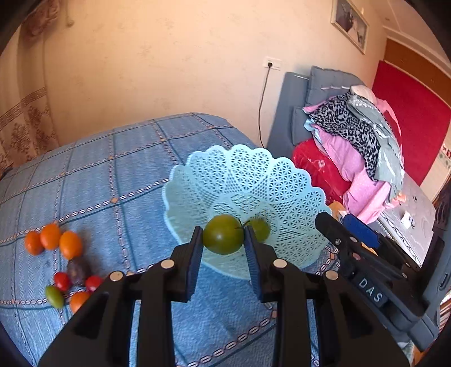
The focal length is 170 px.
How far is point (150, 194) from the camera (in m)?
0.256
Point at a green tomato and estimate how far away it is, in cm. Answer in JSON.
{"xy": [262, 229], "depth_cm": 19.1}
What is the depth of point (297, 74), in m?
1.140
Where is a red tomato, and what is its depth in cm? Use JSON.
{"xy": [93, 282], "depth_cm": 13.0}
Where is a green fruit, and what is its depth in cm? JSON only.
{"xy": [223, 233], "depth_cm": 10.8}
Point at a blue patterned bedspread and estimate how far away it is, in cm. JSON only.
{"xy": [101, 185], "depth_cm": 25.2}
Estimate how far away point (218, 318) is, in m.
0.147
